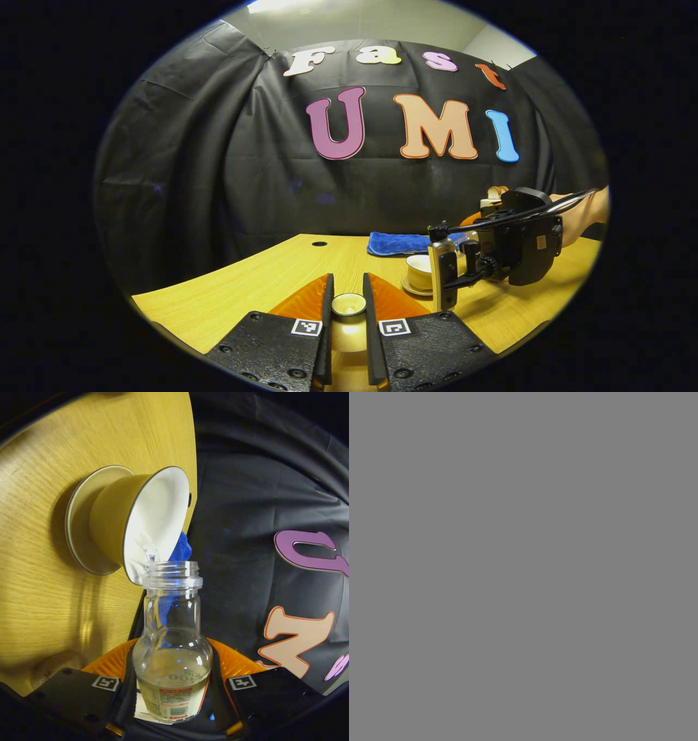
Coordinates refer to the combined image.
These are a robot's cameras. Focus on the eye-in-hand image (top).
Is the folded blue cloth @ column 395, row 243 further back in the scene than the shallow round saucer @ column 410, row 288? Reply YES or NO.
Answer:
YES.
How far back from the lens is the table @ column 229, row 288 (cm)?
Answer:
21 cm.
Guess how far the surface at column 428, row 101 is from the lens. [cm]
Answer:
58 cm.
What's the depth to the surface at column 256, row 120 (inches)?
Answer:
24 in.
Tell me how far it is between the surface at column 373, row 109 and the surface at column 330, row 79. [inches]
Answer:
12 in.
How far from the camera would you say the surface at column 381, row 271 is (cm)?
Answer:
34 cm.
